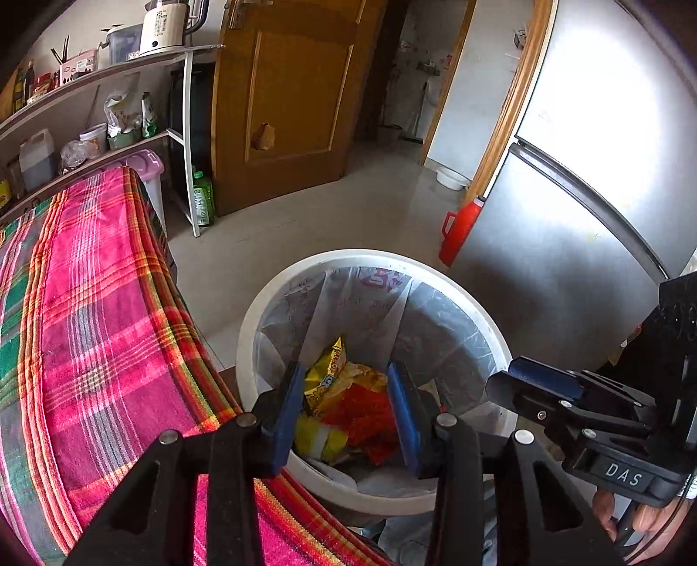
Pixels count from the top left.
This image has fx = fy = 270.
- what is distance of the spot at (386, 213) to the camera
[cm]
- About 135.1 cm.
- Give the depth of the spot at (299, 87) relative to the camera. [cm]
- Estimated at 85.7 cm.
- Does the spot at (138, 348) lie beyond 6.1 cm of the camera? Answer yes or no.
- Yes.
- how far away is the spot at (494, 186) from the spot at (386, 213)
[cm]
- Roughly 90.4 cm.
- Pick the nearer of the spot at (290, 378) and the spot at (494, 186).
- The spot at (290, 378), I think.
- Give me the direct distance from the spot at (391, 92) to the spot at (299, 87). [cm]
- Straight line: 208.6 cm.
